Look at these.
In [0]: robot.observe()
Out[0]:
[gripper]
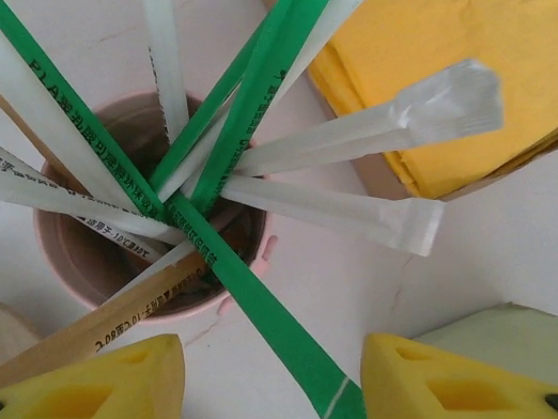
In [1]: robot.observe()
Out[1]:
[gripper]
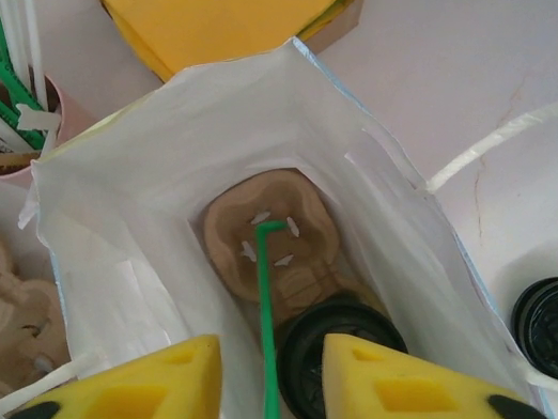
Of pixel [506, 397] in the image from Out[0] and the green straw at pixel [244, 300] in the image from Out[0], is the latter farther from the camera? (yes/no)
yes
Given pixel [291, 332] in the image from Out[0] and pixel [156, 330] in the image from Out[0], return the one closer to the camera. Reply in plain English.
Pixel [291, 332] in the image from Out[0], I think.
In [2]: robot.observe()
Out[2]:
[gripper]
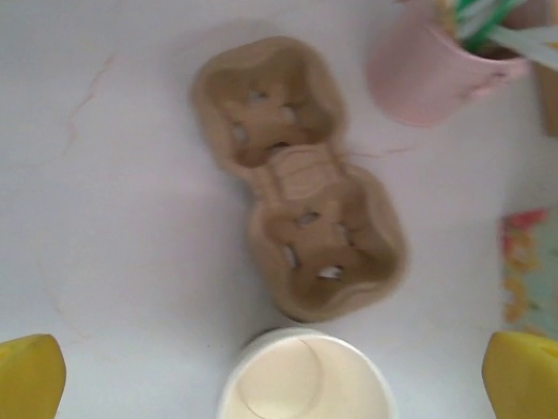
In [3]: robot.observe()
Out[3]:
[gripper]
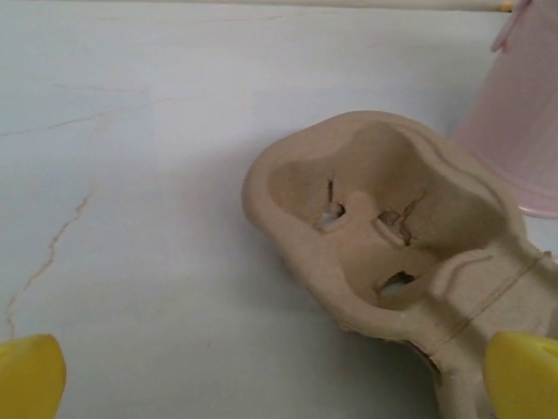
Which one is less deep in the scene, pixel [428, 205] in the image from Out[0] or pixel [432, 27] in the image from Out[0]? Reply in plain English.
Should be pixel [428, 205] in the image from Out[0].
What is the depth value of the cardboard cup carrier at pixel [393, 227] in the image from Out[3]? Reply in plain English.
Maybe 22.0 centimeters.
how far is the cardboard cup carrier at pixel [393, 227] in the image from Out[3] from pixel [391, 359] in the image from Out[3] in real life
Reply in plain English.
approx 6.7 centimeters
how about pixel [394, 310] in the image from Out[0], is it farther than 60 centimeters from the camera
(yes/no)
no
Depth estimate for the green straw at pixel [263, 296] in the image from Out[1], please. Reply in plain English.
I'd say 35.7 centimeters.
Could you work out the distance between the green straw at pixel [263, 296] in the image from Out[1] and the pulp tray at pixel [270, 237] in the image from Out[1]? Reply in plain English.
Somewhere around 6.4 centimeters.
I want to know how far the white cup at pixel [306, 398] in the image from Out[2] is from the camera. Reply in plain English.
It's about 30.5 centimeters away.
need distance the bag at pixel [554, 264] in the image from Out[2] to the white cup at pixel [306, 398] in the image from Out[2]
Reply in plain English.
Close to 20.2 centimeters.
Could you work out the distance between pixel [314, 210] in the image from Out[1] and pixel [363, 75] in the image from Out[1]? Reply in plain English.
Around 16.5 centimeters.
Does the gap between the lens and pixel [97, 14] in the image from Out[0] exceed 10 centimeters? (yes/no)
yes
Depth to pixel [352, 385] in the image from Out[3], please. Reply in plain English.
The depth is 17.6 centimeters.
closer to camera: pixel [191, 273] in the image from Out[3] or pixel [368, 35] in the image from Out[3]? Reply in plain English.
That's pixel [191, 273] in the image from Out[3].
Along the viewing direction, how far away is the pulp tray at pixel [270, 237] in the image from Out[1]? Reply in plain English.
It's roughly 40.0 centimeters from the lens.
